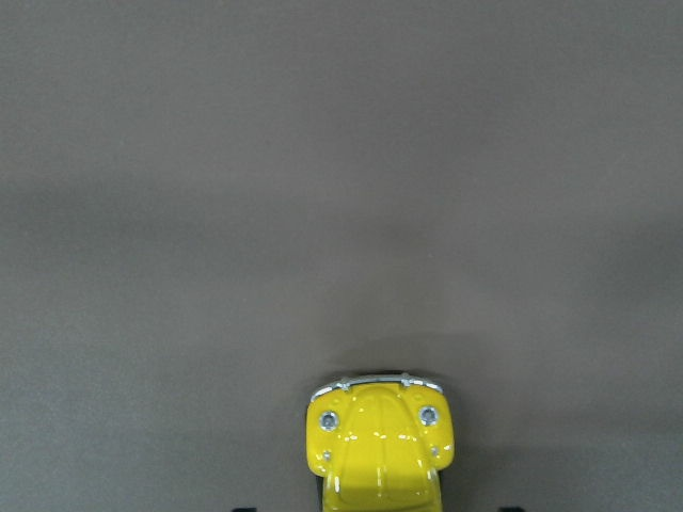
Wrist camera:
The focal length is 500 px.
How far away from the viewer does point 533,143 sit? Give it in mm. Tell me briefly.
That's 141 millimeters.
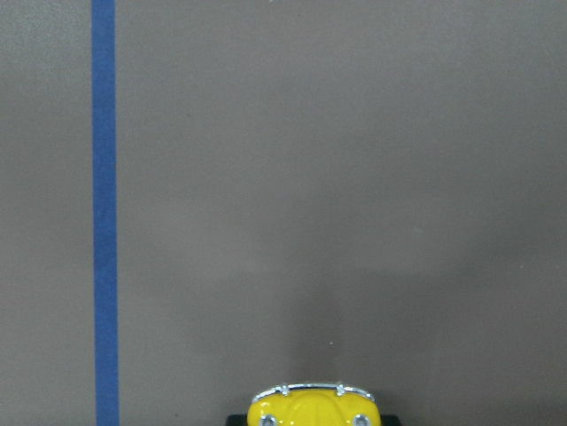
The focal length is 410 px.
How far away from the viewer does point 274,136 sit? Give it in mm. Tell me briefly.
That's 182 millimeters.
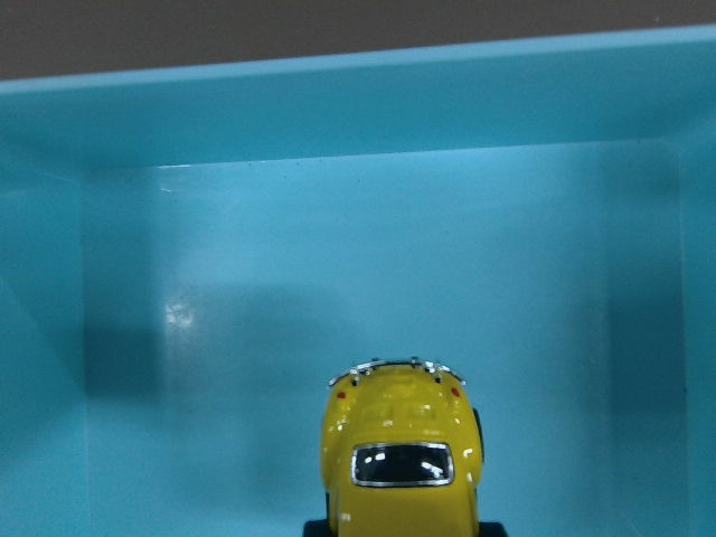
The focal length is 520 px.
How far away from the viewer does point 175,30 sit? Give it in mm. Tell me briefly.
That's 269 millimeters.
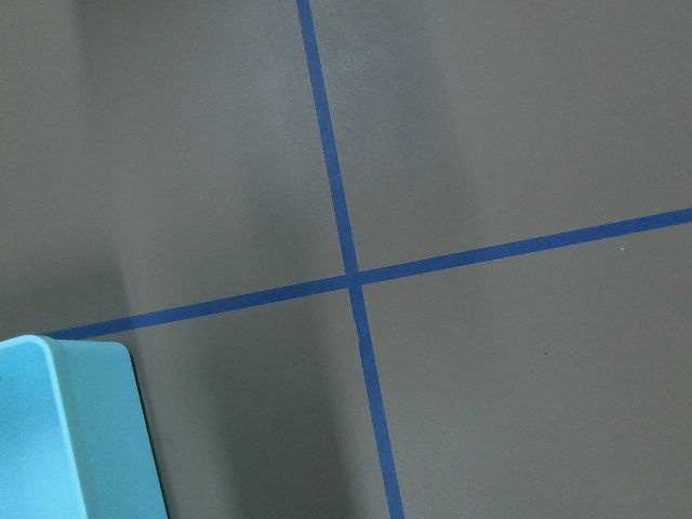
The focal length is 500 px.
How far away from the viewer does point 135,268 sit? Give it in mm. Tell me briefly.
That's 382 millimeters.
